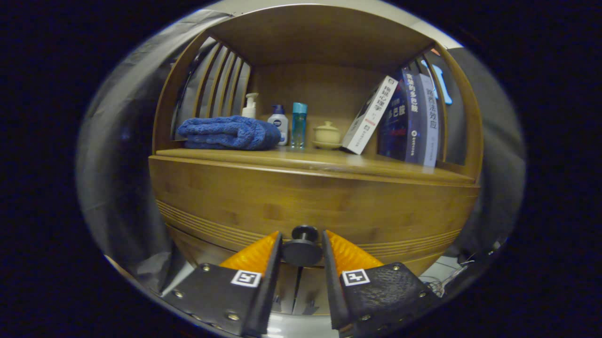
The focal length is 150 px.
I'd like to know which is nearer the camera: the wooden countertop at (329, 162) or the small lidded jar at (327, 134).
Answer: The wooden countertop.
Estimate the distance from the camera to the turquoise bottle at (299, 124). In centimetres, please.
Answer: ~38.8 cm.
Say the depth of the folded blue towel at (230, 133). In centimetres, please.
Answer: ~20.1 cm.
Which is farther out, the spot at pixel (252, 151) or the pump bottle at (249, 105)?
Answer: The pump bottle at (249, 105).
